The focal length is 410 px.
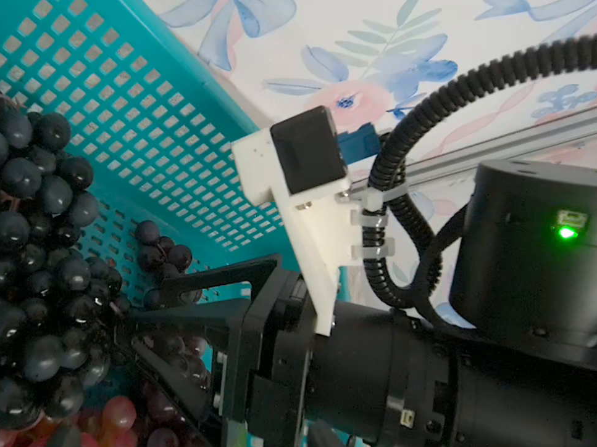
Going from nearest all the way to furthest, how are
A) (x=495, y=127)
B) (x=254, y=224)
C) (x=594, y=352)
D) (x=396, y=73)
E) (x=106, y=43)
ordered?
1. (x=594, y=352)
2. (x=106, y=43)
3. (x=254, y=224)
4. (x=396, y=73)
5. (x=495, y=127)

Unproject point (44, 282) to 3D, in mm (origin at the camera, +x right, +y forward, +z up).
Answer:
(-122, 178, -27)

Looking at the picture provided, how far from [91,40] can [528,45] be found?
538mm

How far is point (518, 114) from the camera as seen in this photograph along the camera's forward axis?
0.712 metres

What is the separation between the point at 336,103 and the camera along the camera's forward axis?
1.999 ft

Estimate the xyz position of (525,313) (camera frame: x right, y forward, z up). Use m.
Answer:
(0.072, 0.162, -0.027)

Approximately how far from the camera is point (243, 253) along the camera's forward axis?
38.9cm

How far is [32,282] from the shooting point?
0.175m

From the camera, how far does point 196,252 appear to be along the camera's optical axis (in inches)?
14.01

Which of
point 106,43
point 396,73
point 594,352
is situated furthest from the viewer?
point 396,73

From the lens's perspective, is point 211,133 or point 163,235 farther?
point 163,235

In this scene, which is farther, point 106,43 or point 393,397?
point 106,43

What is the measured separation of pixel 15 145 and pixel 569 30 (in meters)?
0.608

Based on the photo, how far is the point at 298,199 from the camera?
0.569ft

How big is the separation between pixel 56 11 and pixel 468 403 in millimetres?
239

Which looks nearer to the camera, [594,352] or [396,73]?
[594,352]

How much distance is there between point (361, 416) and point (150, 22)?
0.655 ft

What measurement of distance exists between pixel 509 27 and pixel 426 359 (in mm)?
475

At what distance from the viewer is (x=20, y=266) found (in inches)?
6.77

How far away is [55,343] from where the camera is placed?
158mm

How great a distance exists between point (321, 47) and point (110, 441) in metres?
0.443

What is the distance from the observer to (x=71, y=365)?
16.8 centimetres

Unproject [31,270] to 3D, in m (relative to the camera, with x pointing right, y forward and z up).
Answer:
(-0.128, 0.177, -0.022)
